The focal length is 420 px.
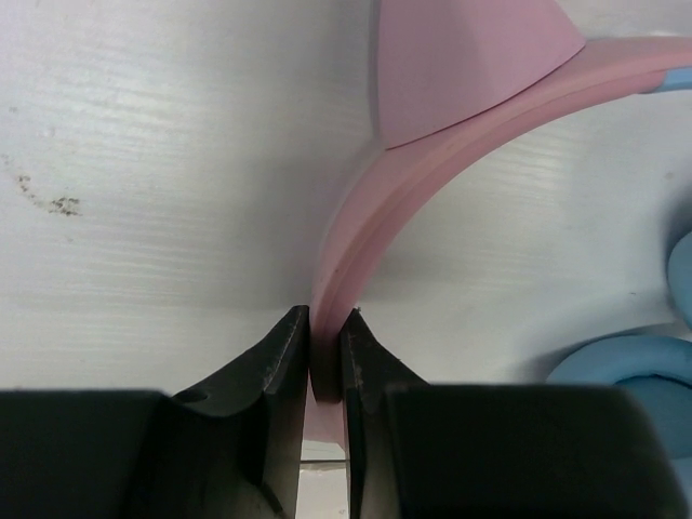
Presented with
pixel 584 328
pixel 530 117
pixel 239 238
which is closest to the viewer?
pixel 530 117

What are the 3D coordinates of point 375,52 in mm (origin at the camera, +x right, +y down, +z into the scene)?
(9, -56, 110)

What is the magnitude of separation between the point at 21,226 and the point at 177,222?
4.5 cm

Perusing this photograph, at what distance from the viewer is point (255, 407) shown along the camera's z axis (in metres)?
0.063

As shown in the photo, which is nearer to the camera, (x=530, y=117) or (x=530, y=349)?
(x=530, y=117)

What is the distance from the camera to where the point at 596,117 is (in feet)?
0.422

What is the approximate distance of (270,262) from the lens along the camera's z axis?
143 millimetres

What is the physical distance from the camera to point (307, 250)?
0.142 metres

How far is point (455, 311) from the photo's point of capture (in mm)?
169

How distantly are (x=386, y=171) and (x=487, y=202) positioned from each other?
49mm

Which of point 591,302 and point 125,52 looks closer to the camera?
point 125,52

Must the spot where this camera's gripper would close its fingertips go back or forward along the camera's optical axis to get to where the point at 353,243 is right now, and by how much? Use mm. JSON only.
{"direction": "back", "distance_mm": 44}

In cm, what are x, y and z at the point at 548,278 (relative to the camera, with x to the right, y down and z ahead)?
(8.1, 0.5, 16.5)

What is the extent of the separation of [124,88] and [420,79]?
7.4 centimetres

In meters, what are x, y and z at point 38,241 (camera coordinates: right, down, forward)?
(-0.093, -0.008, 0.128)

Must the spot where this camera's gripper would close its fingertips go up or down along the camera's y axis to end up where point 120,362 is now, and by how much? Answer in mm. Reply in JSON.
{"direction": "down", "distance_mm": 20}

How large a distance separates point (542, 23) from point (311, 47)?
0.178 ft

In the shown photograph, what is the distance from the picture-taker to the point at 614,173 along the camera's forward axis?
141 millimetres

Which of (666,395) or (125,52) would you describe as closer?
(125,52)

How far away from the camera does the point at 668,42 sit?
0.105m

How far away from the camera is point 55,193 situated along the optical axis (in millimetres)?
120

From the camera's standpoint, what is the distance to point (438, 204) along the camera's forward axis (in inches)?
5.47

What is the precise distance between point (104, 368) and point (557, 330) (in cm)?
18.7

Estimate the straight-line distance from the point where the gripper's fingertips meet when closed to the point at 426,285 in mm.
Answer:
39

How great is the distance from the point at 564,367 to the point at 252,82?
17.5 cm

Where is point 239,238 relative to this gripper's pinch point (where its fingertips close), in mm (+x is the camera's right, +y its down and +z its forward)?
(-27, -26, -13)

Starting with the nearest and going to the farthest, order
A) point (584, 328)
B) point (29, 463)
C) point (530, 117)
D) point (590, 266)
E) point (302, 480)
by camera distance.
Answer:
point (29, 463) → point (530, 117) → point (590, 266) → point (584, 328) → point (302, 480)
